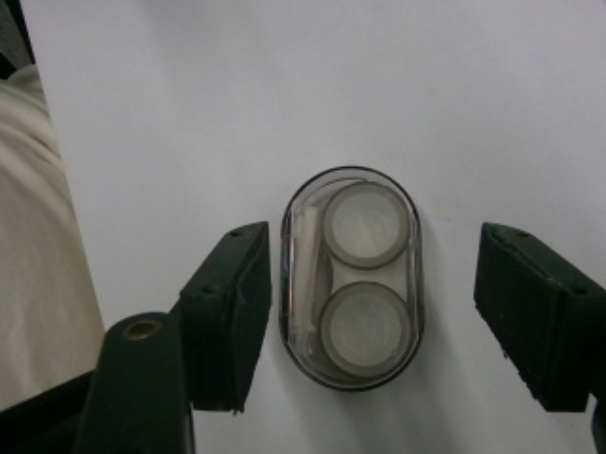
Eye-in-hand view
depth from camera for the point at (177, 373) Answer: about 2.3 inches
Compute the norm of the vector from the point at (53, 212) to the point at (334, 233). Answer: about 5.9 inches
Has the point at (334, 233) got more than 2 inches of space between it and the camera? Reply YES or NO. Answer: YES
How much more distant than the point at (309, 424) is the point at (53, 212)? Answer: about 3.0 inches
